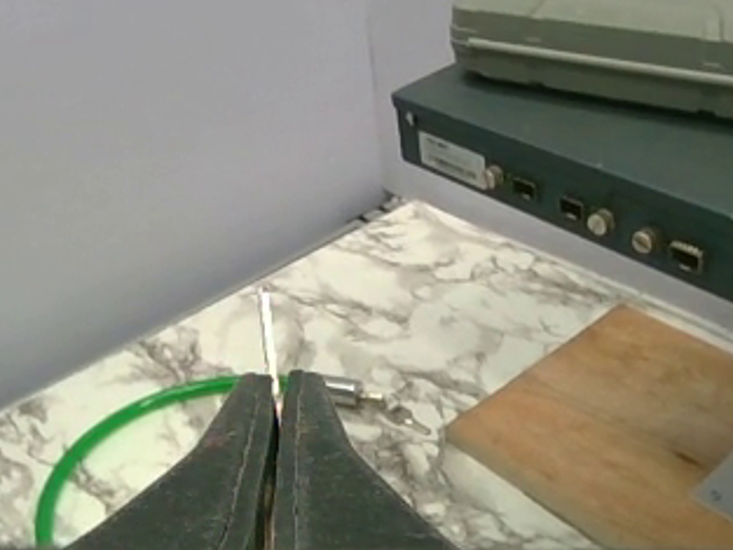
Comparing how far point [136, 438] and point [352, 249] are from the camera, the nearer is point [136, 438].
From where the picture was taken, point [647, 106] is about 45.6cm away.
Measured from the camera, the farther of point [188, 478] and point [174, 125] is point [174, 125].
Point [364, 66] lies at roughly 101.5cm from the camera.
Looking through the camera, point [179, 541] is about 8.0cm away.
